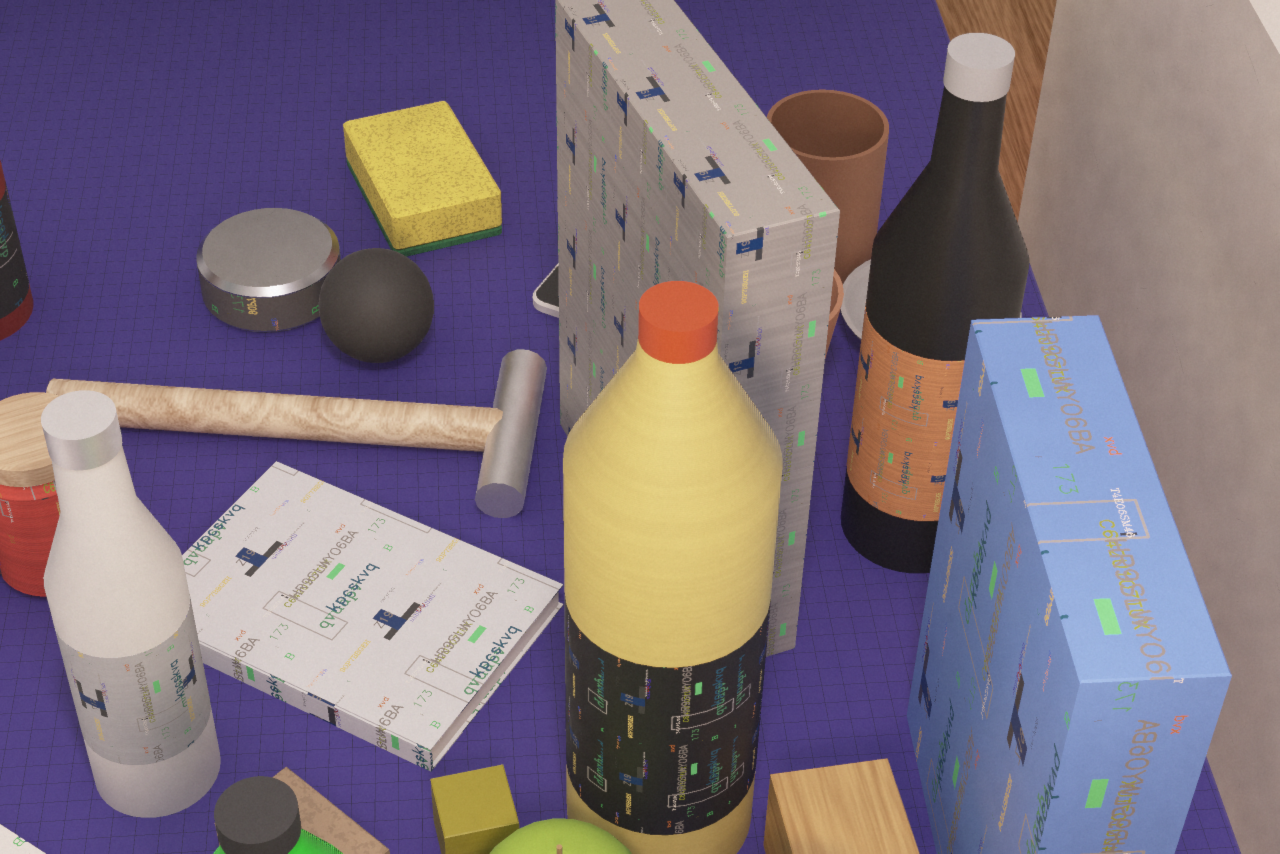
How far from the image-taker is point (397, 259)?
119.7 cm

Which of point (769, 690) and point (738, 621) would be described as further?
point (769, 690)

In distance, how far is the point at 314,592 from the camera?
3.514 ft

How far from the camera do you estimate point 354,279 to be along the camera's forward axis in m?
1.184

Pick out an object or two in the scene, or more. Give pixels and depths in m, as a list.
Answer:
- sponge (422, 179): 1.303 m

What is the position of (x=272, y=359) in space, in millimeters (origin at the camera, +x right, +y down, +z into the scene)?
(-216, -40, 1228)

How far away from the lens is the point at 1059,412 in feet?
2.695

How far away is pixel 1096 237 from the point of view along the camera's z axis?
1.568m

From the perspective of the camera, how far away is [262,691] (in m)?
1.043

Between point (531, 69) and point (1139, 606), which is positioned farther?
point (531, 69)

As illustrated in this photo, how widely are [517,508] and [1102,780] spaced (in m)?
0.445

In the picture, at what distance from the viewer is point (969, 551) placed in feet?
2.899

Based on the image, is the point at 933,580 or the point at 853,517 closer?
the point at 933,580

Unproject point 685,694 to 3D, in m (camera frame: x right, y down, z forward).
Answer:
(0.019, 0.111, 0.869)

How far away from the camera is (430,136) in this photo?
133.7 cm

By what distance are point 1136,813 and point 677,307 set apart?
254 mm

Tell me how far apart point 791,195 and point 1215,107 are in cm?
52.4

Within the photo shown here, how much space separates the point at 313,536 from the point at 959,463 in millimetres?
373
